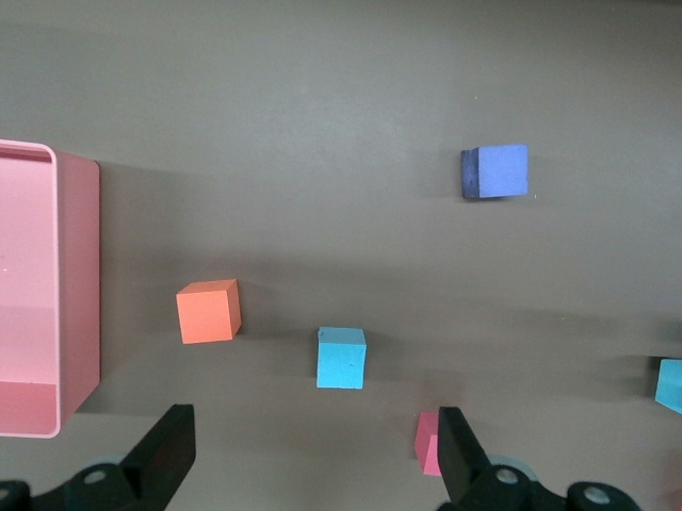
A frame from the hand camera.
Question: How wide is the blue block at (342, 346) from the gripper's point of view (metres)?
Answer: Maybe 0.058 metres.

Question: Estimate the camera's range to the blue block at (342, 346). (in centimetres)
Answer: About 50.6 centimetres.

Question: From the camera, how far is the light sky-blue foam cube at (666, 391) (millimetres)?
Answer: 560 millimetres, roughly.

